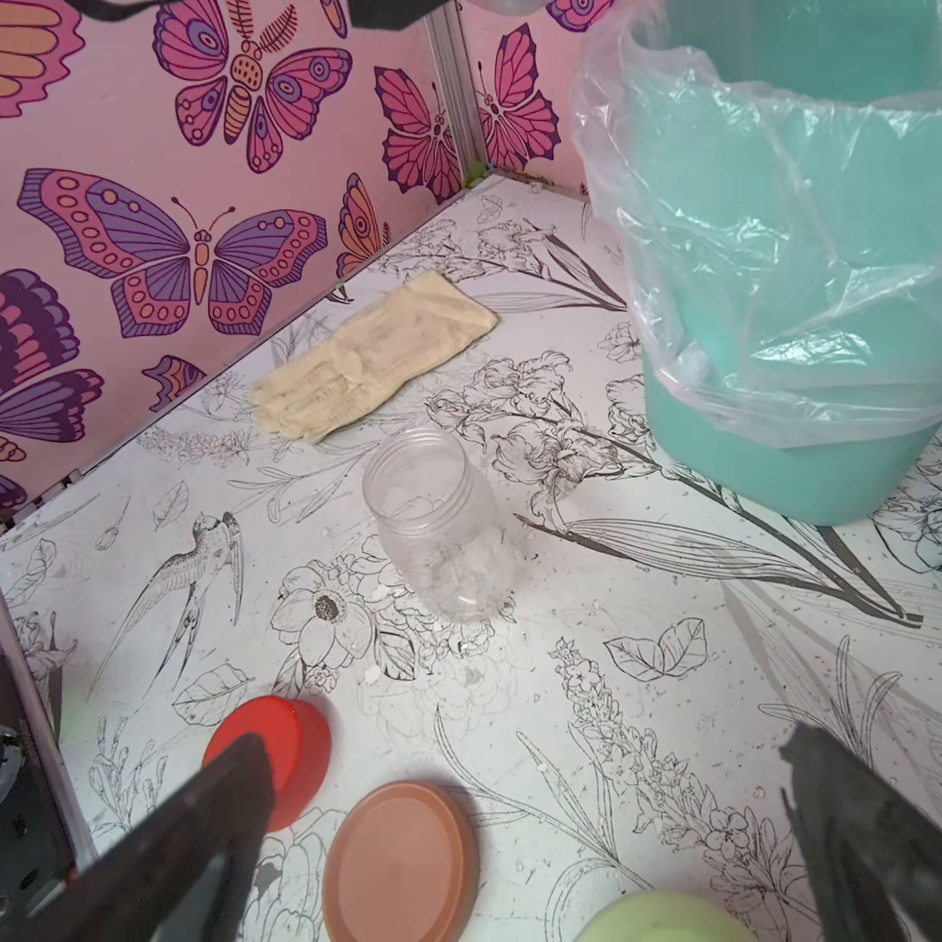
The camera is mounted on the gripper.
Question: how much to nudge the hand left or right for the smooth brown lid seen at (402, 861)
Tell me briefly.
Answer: From here, 7 cm left.

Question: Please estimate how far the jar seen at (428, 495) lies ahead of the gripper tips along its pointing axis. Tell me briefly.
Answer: Around 19 cm to go.

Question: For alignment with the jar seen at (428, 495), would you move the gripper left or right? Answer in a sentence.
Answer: Pretty sure it's left.

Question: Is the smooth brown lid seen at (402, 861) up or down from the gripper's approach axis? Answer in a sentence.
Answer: Move down.

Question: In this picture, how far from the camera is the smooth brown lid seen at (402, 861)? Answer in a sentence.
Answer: That's 29 cm.

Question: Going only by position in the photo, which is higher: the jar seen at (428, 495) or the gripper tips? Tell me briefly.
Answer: The jar seen at (428, 495) is higher in the photo.

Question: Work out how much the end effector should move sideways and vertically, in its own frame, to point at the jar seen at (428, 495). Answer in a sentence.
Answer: Move the gripper 6 cm left and 6 cm down.

